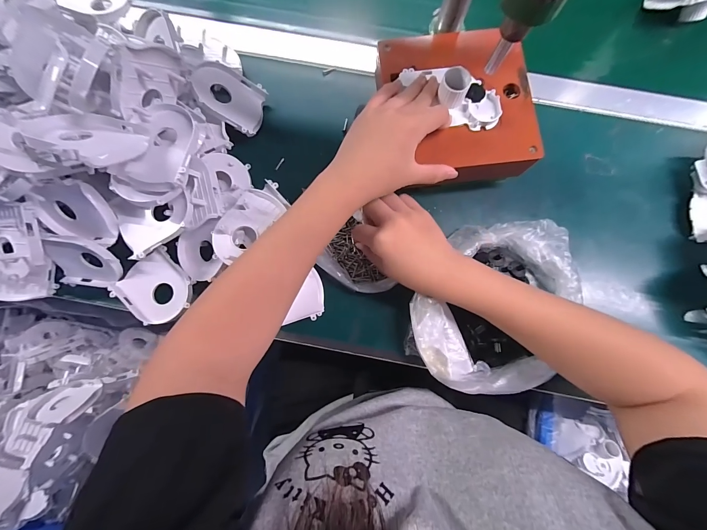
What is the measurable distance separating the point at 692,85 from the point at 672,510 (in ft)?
1.79

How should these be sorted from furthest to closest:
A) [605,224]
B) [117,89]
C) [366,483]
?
[605,224] > [117,89] > [366,483]

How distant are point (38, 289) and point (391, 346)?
398 mm

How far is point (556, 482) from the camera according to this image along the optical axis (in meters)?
0.21

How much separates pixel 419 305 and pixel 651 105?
0.39 m

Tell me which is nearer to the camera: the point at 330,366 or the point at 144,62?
the point at 144,62

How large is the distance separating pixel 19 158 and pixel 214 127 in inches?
6.61

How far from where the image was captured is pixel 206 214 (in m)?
0.32

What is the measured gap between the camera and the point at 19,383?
1.601 feet

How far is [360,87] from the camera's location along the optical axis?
0.39m

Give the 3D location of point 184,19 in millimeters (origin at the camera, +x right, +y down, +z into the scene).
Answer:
(-199, -290, 360)

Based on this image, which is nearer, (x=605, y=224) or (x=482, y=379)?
(x=482, y=379)

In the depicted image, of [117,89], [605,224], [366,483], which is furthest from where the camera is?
[605,224]

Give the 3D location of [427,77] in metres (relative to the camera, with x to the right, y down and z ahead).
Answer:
(0.074, -0.188, 0.306)

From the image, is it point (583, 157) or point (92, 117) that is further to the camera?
point (583, 157)

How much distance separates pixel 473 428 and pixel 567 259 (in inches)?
8.00

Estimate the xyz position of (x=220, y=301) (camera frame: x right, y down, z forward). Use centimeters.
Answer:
(-10.6, 2.9, 24.2)

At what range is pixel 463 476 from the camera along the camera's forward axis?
236 mm

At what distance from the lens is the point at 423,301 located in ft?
1.04

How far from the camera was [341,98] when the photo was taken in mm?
393

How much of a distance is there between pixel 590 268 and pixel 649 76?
0.33 metres

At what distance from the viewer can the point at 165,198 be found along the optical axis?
0.934ft

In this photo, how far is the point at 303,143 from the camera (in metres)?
0.39
